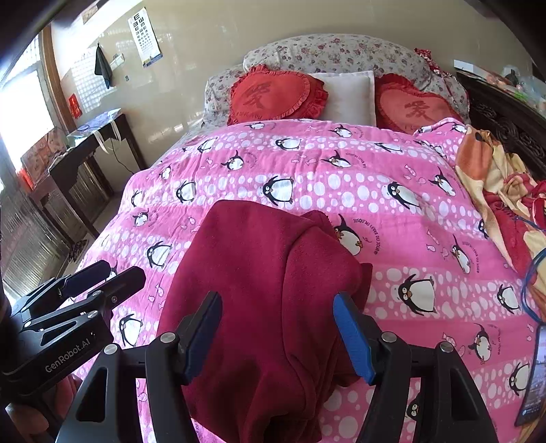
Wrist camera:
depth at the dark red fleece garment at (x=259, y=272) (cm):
18.3
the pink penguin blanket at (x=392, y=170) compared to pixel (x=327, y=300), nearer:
pixel (x=327, y=300)
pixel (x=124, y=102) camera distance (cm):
108.9
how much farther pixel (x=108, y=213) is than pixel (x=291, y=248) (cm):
150.2
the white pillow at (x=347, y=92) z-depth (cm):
60.9
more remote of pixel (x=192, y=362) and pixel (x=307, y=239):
pixel (x=307, y=239)
